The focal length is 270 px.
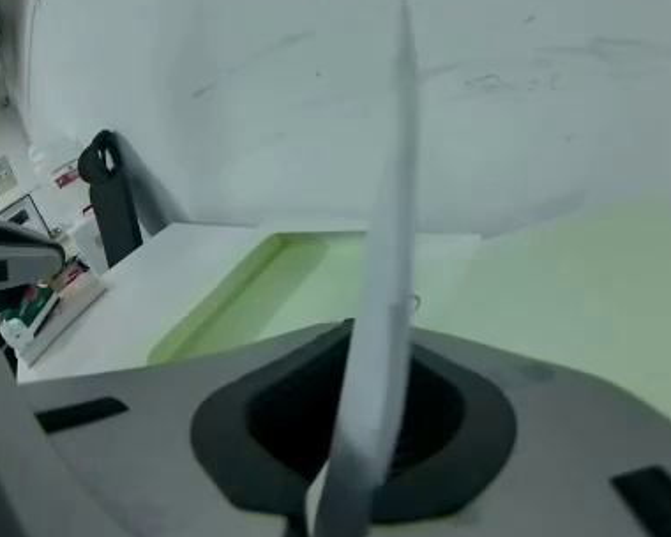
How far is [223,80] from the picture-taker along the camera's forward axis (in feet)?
1.34

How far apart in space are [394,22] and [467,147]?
0.634 ft

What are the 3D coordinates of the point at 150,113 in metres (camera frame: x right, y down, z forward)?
(-0.530, -0.393, 0.588)

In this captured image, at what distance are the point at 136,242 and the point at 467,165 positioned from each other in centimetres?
100.5

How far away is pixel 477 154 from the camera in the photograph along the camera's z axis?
12.02 inches

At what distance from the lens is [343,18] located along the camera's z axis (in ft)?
0.83

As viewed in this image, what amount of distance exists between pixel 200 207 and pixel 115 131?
20.12 inches

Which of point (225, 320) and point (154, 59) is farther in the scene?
point (154, 59)

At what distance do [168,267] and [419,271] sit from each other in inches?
22.98

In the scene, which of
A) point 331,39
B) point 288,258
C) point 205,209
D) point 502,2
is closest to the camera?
point 502,2

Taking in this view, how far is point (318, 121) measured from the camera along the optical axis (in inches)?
15.06

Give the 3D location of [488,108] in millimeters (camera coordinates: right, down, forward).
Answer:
(191, -190, 258)

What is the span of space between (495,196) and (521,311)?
17.6 cm

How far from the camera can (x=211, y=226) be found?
0.71 metres

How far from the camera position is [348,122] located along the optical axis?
36.2cm

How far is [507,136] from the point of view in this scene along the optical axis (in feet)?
0.89

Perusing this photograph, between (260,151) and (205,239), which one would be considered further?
(205,239)

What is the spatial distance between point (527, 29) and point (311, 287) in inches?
16.78

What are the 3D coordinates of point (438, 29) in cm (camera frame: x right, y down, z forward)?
(12.0, -27.5, 21.6)

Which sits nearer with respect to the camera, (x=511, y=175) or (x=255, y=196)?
(x=511, y=175)

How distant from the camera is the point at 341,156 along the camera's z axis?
16.14 inches

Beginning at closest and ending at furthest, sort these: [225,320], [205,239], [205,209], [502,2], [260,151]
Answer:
[502,2]
[225,320]
[260,151]
[205,239]
[205,209]

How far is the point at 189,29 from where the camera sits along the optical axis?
357 millimetres
